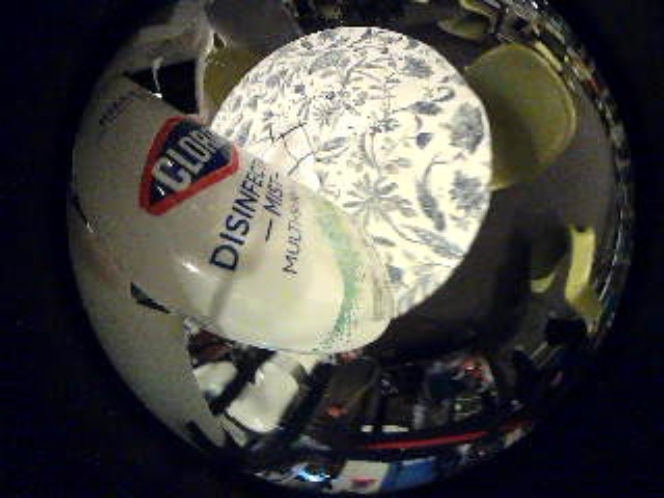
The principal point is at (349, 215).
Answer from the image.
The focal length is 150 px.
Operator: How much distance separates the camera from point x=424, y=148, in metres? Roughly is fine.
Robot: 0.27 metres.
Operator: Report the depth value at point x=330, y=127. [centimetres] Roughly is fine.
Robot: 31 centimetres.
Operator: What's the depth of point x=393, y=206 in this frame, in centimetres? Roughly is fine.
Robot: 28 centimetres.
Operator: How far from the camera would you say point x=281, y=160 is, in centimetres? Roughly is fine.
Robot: 23 centimetres.
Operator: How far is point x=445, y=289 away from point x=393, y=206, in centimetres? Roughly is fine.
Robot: 90 centimetres.
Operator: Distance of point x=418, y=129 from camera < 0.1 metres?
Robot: No.
